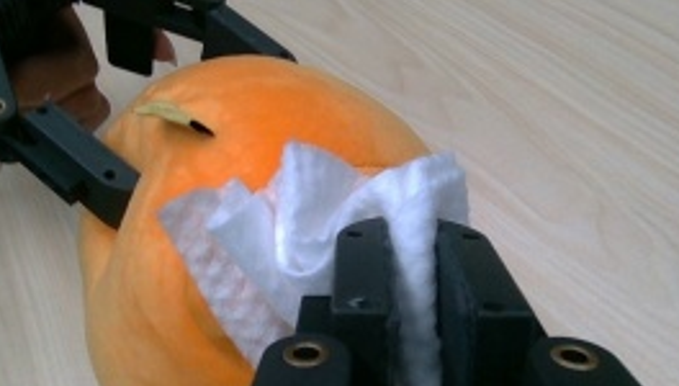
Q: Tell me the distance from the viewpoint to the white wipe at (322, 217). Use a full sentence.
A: The camera is separated from the white wipe at (322, 217) by 10.9 cm.
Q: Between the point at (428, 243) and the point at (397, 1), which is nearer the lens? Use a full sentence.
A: In the depth comparison of the point at (397, 1) and the point at (428, 243), the closer one is the point at (428, 243).
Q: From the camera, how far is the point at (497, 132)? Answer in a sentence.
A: The distance between the camera and the point at (497, 132) comes out to 27.0 cm.
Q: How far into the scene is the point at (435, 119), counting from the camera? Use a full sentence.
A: In camera coordinates, the point at (435, 119) has a depth of 28.3 cm.
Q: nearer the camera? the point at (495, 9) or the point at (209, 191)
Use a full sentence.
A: Comparing how far the point at (495, 9) and the point at (209, 191) are from the camera, the nearer is the point at (209, 191).
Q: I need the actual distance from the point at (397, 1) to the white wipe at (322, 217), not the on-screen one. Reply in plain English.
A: Straight-line distance, the point at (397, 1) to the white wipe at (322, 217): 28.7 cm.
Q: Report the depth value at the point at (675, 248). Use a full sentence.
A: Seen from the camera, the point at (675, 248) lies at a depth of 21.2 cm.
